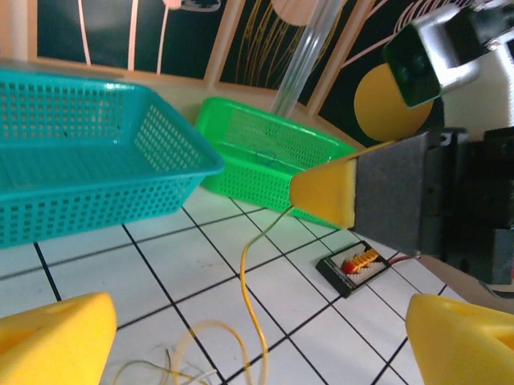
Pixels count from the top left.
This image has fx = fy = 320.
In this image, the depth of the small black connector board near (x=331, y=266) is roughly 49 cm.
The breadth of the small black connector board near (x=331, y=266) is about 7 cm.
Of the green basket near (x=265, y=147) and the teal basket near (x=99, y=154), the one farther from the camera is the green basket.
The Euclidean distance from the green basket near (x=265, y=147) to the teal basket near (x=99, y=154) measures 36 cm.
